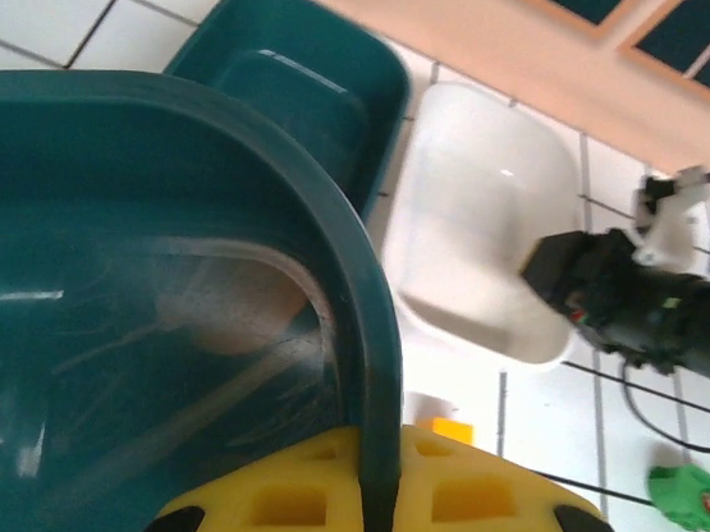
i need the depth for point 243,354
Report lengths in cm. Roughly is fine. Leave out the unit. 13
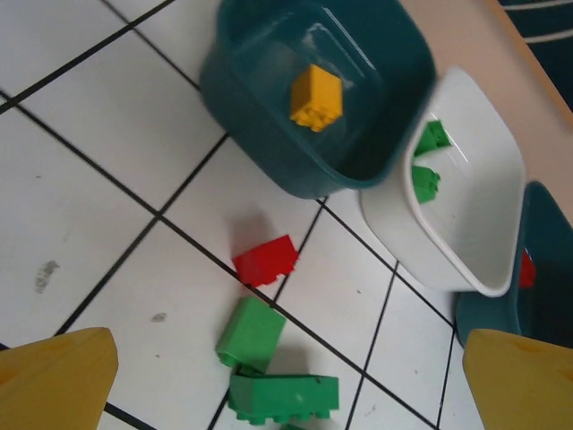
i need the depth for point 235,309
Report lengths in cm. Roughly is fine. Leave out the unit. 23
